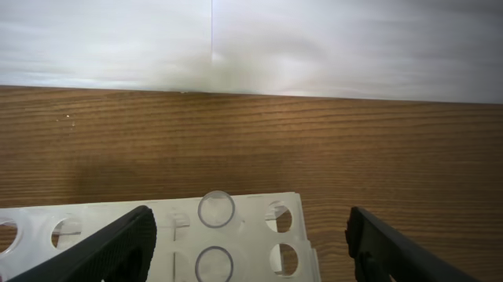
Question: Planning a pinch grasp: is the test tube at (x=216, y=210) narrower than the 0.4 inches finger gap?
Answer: No.

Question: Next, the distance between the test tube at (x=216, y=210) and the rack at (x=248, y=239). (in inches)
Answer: Approximately 1.0 inches.

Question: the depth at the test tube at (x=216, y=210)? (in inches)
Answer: Approximately 6.0 inches.

